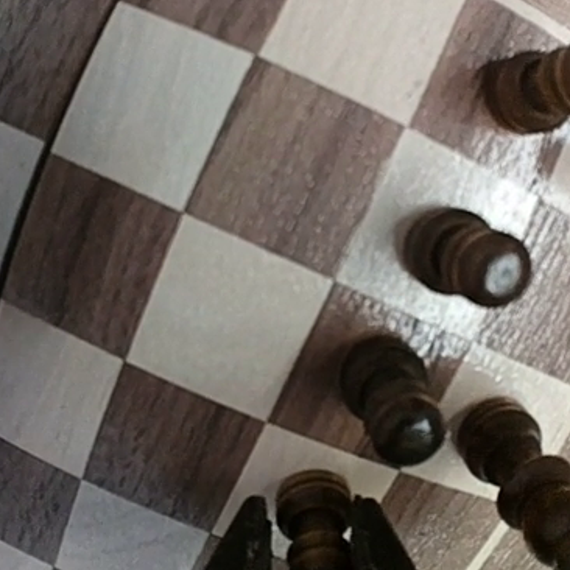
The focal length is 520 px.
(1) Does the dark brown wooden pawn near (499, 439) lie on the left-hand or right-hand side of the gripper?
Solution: Right
